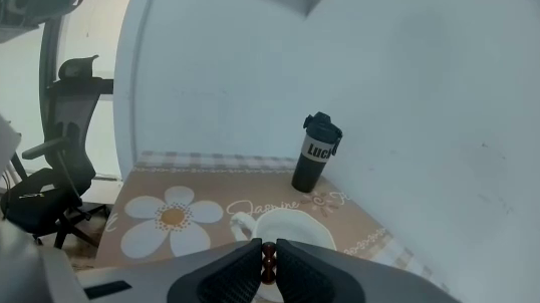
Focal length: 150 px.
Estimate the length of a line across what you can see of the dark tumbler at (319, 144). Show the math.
Actual size ≈ 20.0 cm
Edge pixels: (309, 191), (326, 115)
Size in the image = sqrt((326 - 309)^2 + (191 - 115)^2) = 78 px
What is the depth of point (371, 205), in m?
0.404
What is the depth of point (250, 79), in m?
0.842
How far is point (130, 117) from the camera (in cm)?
68.6
